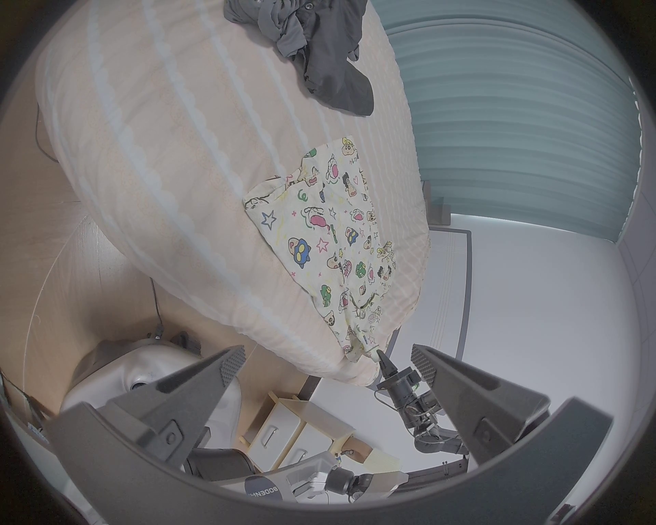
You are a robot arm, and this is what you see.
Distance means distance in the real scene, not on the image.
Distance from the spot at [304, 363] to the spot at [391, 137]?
878 mm.

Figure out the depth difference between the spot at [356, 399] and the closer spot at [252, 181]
703 mm.

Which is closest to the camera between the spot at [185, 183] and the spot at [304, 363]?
The spot at [185, 183].

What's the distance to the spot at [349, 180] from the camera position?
390 mm.

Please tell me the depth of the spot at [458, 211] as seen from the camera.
1570 mm.

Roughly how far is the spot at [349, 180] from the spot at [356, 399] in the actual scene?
1159 mm.

